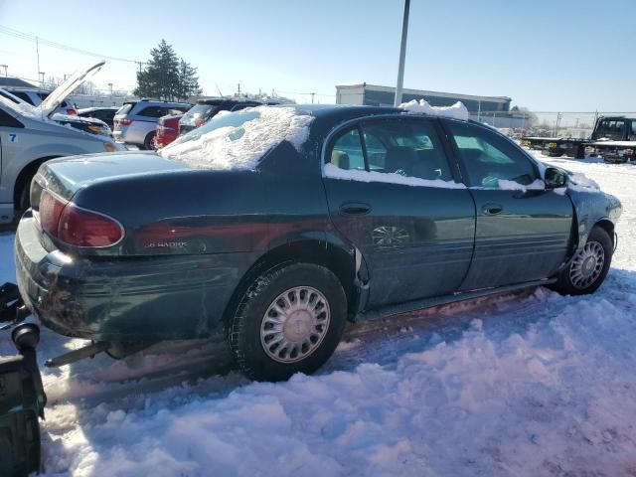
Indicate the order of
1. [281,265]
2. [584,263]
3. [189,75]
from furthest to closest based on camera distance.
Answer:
[189,75] > [584,263] > [281,265]

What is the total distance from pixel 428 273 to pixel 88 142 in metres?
4.81

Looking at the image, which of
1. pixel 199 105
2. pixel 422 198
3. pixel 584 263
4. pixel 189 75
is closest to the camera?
pixel 422 198

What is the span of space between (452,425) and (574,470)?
0.59 metres

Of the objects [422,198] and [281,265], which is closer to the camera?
[281,265]

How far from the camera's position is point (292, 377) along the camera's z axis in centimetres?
288

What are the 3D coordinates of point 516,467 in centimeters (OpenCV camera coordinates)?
(95, 109, 240)

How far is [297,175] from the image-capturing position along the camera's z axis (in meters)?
2.86

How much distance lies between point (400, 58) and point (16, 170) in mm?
9552

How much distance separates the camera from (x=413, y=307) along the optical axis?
344 cm

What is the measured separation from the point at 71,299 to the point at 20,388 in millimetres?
462

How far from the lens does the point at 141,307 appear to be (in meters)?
2.46

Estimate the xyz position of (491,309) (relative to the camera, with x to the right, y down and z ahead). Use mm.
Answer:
(1475, 605, 4277)

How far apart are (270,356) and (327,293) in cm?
49

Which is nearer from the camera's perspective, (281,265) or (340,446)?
(340,446)

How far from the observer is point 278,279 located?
9.10 ft

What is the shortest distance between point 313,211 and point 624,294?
347cm

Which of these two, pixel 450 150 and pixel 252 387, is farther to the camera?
pixel 450 150

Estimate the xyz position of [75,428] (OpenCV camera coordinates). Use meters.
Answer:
(-1.19, 0.93, 2.46)

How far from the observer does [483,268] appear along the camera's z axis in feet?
12.2

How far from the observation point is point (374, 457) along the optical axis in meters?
2.32

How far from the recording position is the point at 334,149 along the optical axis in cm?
307

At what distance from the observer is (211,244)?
2.56 m
